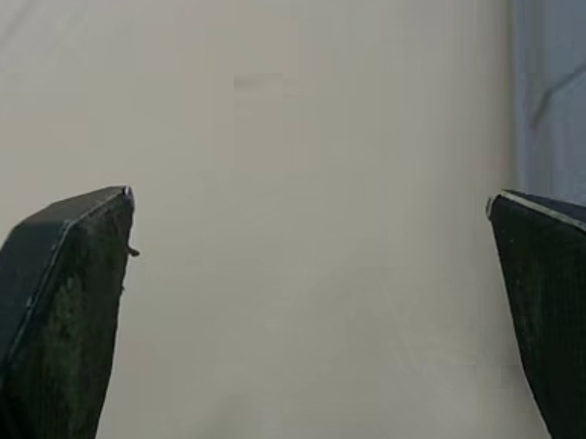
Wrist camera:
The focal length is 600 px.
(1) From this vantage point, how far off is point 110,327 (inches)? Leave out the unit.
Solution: 3.3
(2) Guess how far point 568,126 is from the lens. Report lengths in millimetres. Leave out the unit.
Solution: 120
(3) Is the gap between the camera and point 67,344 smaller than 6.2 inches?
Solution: Yep.
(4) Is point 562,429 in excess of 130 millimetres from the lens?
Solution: Nope.
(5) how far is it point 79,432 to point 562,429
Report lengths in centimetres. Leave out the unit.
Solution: 6.0
